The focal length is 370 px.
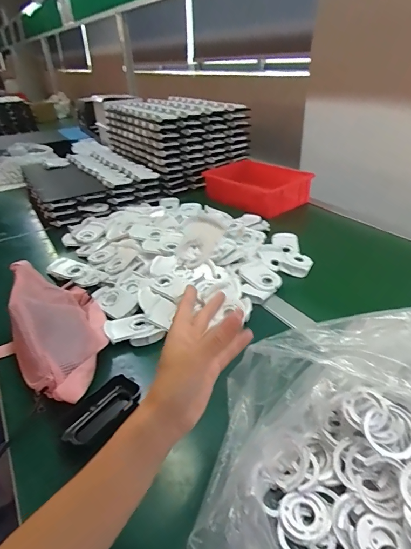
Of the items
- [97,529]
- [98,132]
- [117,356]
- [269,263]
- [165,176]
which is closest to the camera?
[97,529]

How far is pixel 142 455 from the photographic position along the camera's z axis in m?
0.311

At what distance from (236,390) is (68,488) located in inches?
9.39

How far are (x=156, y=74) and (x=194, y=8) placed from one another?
0.585m

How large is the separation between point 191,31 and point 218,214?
184.0cm

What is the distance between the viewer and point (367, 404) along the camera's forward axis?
387 mm

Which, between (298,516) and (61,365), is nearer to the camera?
(298,516)

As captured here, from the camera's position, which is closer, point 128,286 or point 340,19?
point 128,286

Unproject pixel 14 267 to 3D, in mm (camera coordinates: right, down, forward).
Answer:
(-341, -12, 643)

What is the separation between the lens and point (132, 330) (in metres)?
0.595

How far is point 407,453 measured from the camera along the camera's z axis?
362mm

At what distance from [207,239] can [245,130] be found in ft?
2.783

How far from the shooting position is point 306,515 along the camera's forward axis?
0.366m

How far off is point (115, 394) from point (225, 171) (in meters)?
0.871

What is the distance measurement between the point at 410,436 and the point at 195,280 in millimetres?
418

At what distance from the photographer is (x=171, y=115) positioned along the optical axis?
3.532ft

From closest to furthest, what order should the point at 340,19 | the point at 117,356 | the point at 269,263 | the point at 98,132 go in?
1. the point at 117,356
2. the point at 269,263
3. the point at 340,19
4. the point at 98,132

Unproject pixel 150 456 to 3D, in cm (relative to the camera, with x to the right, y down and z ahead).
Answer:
(-4.7, 15.6, 31.2)

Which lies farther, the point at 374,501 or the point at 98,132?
the point at 98,132

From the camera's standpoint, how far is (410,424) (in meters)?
0.374

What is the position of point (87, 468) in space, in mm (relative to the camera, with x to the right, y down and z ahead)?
(-101, 165, 309)

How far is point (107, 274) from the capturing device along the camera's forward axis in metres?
0.736

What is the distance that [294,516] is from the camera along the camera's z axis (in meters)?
0.357
